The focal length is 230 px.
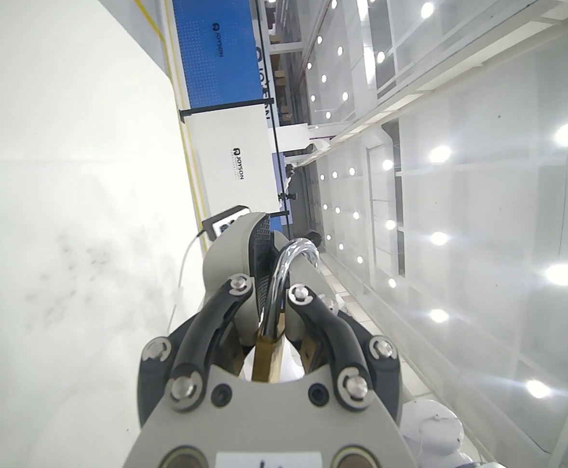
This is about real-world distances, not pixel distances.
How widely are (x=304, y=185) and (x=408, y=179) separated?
2898mm

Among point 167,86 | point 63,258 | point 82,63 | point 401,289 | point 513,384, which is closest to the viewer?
point 63,258

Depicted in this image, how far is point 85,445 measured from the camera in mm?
192

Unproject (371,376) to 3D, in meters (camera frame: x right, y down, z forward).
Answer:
(0.027, 0.044, 0.070)

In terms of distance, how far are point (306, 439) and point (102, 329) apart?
287 millimetres

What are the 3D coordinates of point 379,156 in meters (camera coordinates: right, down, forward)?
(2.133, -1.728, 5.188)

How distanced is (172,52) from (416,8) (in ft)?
12.79

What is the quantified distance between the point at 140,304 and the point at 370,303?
6.18 m

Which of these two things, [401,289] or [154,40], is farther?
[401,289]

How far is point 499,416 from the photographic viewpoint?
3.24 metres

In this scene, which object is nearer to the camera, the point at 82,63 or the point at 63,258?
the point at 63,258

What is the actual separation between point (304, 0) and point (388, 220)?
5716mm

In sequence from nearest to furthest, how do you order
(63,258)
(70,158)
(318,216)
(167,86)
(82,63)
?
(63,258) < (70,158) < (82,63) < (167,86) < (318,216)

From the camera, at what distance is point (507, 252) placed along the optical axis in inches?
132.26

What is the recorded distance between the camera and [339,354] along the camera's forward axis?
0.07 meters

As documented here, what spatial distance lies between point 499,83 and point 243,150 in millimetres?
3778

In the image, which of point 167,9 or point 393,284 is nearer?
point 167,9

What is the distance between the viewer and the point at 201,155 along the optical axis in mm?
2953

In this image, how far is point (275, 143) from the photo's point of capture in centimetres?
300.1

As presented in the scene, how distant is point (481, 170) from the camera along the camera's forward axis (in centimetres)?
352.7

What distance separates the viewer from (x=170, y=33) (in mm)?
2581

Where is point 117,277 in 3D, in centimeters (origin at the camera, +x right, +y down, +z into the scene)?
(-21.1, 5.5, 27.8)

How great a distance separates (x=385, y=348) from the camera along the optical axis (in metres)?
0.08
